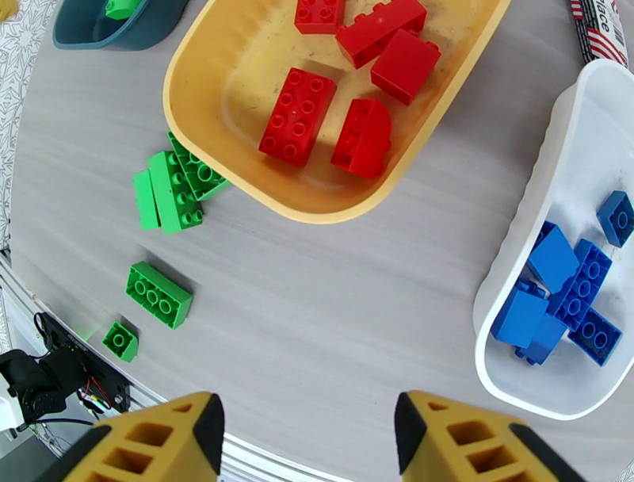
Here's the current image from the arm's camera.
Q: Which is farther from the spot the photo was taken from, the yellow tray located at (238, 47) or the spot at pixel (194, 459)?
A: the yellow tray located at (238, 47)
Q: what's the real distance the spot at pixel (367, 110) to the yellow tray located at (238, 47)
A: 11.3 centimetres
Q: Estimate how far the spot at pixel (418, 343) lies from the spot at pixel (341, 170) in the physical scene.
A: 14.4 centimetres
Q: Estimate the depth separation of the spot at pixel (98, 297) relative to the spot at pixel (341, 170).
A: 9.3 centimetres
